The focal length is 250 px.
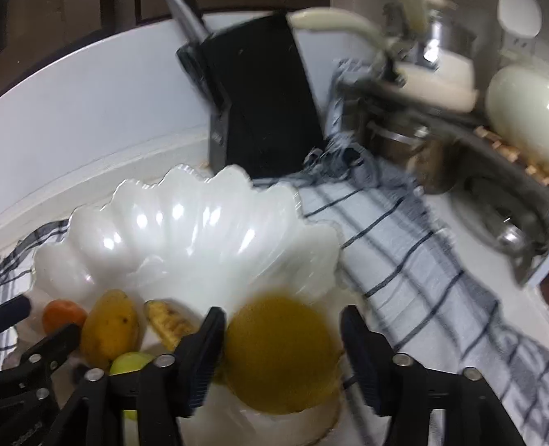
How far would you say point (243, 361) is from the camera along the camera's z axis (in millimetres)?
79

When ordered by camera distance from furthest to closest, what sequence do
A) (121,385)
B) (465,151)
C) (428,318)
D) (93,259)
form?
1. (465,151)
2. (93,259)
3. (428,318)
4. (121,385)

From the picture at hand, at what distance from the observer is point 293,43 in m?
0.243

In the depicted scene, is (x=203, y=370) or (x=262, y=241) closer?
(x=203, y=370)

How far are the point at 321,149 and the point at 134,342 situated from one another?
13.12 inches

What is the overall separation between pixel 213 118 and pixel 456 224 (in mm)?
368

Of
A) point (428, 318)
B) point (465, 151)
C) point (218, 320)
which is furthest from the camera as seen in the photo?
point (465, 151)

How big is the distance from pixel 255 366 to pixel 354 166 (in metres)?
0.302

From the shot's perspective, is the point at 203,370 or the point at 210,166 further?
the point at 210,166

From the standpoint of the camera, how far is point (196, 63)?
230 mm

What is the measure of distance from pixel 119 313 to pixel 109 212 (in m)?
0.123

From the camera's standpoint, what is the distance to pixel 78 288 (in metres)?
0.191

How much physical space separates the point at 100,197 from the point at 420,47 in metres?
0.520

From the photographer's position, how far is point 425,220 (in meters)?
0.274

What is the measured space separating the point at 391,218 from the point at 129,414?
1.038ft

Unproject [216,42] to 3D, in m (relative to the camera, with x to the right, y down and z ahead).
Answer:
(-0.062, -0.190, 0.211)

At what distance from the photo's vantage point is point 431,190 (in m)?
0.329

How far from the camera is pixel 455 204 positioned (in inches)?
12.76

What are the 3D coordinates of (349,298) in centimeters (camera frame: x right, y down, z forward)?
(4.4, 4.4, 13.8)

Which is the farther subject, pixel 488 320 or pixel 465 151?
pixel 465 151

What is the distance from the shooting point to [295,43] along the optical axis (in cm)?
24.3

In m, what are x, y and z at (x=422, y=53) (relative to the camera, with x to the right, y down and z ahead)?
(0.186, -0.227, 0.231)

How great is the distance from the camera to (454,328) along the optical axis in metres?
0.164
